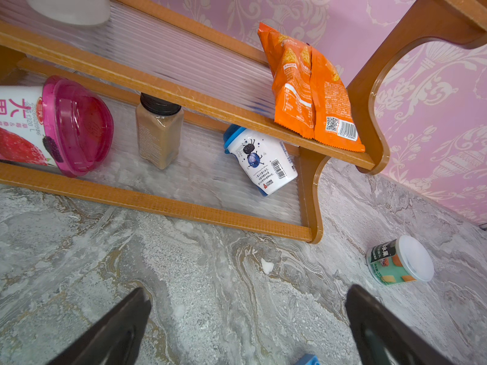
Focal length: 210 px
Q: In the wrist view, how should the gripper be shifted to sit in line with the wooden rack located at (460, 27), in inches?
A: 7.6 inches right, 4.7 inches up
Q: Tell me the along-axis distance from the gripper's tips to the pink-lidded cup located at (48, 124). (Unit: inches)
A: approx. 5.1 inches
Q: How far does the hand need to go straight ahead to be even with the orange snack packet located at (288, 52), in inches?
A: approx. 7.4 inches
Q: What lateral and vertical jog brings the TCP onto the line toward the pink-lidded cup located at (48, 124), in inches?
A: 7.4 inches left, 1.7 inches up
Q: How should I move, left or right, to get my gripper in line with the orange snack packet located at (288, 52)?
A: right
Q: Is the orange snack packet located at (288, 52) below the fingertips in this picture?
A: no
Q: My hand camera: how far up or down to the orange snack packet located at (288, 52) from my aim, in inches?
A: 4.0 inches up
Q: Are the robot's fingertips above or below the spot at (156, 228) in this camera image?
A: below
